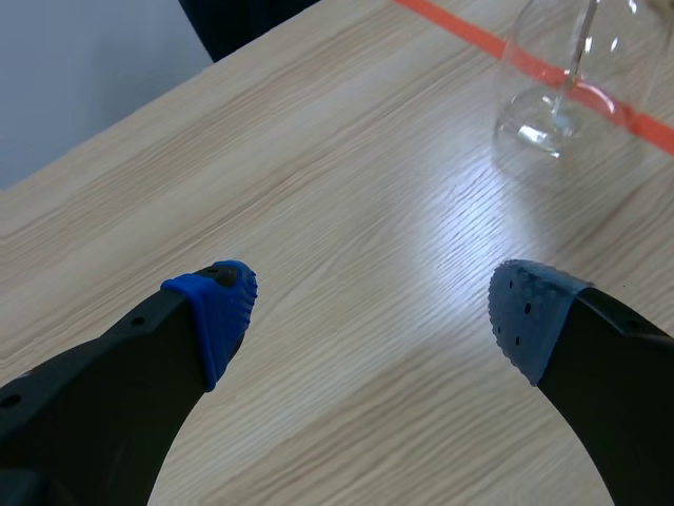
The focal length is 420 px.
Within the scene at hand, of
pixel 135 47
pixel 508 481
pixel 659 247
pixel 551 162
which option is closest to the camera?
pixel 508 481

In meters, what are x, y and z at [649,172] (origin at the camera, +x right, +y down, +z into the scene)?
(0.203, -0.059, 0.269)

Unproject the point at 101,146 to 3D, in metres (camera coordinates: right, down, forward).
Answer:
(-0.255, -0.124, 0.437)

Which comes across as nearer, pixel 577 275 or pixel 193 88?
pixel 577 275

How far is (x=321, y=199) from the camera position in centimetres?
32.6

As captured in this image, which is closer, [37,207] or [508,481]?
[508,481]

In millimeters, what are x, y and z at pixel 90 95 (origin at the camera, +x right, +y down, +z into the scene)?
(-422, -281, 690)

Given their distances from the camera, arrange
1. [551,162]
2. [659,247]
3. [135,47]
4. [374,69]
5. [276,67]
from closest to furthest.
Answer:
[659,247]
[551,162]
[374,69]
[276,67]
[135,47]

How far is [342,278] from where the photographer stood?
0.287 m

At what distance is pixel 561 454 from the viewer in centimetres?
20.6

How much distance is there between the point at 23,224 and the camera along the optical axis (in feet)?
1.336

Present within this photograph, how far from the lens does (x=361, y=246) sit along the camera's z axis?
296mm

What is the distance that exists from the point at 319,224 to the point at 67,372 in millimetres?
254

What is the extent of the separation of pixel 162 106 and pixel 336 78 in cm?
19.5

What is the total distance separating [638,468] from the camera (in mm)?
78

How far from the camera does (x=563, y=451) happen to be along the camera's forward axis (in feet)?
0.677

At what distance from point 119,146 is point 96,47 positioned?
1.168 ft

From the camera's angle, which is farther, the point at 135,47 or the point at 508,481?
the point at 135,47

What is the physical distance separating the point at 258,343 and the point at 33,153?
624mm

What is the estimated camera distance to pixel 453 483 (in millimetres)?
212

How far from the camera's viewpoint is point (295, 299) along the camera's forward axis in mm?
288

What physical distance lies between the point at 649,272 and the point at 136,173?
42.1cm

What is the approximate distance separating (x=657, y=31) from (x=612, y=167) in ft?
0.264
